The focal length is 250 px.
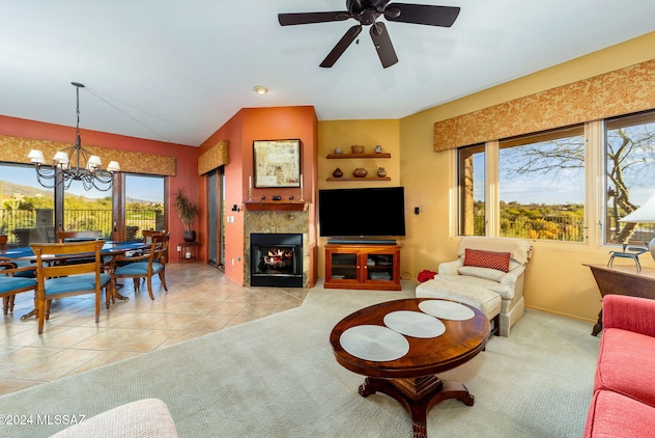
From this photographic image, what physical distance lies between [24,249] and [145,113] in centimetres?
250

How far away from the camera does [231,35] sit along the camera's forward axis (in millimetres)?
2370

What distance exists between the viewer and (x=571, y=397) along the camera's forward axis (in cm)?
158

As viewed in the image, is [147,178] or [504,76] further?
[147,178]

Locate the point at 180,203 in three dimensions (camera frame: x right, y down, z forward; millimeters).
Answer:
(-3432, -357, 5860)

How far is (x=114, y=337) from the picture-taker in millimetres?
2320

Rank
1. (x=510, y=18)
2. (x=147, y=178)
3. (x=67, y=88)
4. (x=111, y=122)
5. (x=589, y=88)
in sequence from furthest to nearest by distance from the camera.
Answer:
(x=147, y=178), (x=111, y=122), (x=67, y=88), (x=589, y=88), (x=510, y=18)

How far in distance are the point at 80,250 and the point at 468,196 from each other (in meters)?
4.74

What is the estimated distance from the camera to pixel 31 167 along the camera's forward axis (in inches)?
178

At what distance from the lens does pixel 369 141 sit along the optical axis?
14.6 feet

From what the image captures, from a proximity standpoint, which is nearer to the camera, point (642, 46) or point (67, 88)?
point (642, 46)

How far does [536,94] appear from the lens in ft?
9.74

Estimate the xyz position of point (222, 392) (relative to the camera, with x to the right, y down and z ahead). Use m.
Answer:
(-0.68, 1.12, 1.63)

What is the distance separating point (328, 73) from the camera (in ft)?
9.89

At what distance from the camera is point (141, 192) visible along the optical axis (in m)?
5.66

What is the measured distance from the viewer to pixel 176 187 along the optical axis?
19.6ft

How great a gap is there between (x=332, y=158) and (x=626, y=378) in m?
3.87

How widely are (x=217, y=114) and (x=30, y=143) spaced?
3.31m

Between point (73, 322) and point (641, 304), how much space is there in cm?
470

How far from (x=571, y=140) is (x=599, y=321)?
195cm

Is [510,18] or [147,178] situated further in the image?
[147,178]

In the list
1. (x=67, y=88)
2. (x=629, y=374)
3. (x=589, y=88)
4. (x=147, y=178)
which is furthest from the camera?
(x=147, y=178)

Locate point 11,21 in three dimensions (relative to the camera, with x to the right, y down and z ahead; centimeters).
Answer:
(-274, -172, 217)
